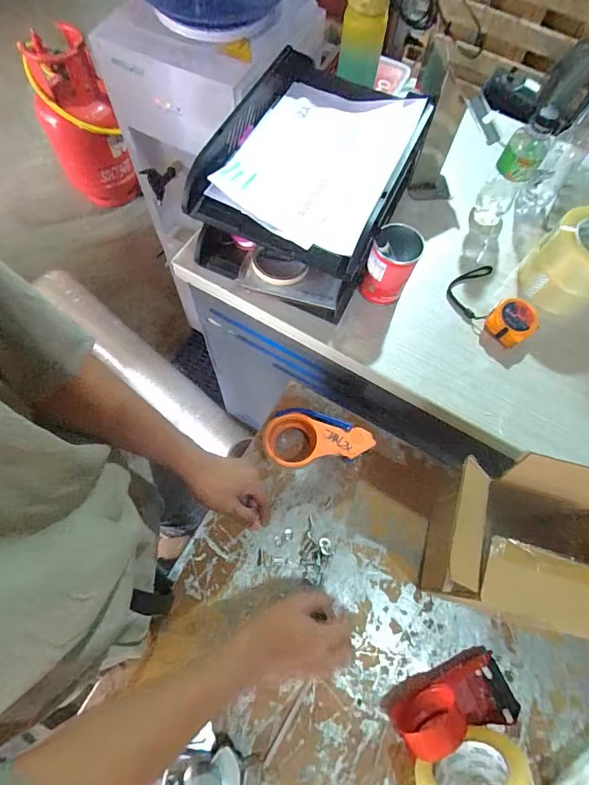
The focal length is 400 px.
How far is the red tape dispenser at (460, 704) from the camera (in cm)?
49.4
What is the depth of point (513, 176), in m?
0.605
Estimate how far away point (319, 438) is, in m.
0.582
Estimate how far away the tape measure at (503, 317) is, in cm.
61.8
